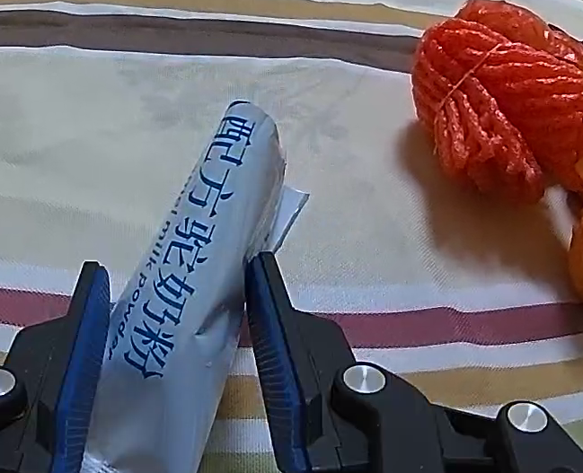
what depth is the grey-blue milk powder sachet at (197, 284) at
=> approx. 0.109 meters
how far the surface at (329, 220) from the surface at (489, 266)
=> approx. 0.058 meters
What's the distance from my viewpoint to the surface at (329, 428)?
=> approx. 0.079 meters
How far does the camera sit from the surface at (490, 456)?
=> approx. 0.077 meters
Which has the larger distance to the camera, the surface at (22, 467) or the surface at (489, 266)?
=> the surface at (489, 266)
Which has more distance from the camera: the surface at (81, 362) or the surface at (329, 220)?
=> the surface at (329, 220)
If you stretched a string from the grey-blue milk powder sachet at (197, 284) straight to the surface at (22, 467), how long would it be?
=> approx. 0.053 meters
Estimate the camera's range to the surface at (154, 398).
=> approx. 0.101 meters
